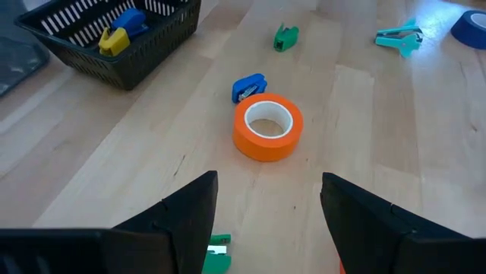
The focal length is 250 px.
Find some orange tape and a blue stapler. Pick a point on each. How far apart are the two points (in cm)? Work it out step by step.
Orange tape: pixel (266, 126), depth ≈ 24.4 cm
Blue stapler: pixel (248, 86), depth ≈ 25.1 cm
Gap in the image plane ≈ 4.5 cm
Depth gap = 25.1 - 24.4 = 0.7 cm
Total distance = sqrt(gap in the image plane^2 + depth gap^2) = sqrt(4.5^2 + 0.7^2) = 4.6 cm
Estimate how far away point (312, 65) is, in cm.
30.6
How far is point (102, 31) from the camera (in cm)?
28.0
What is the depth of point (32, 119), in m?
0.227
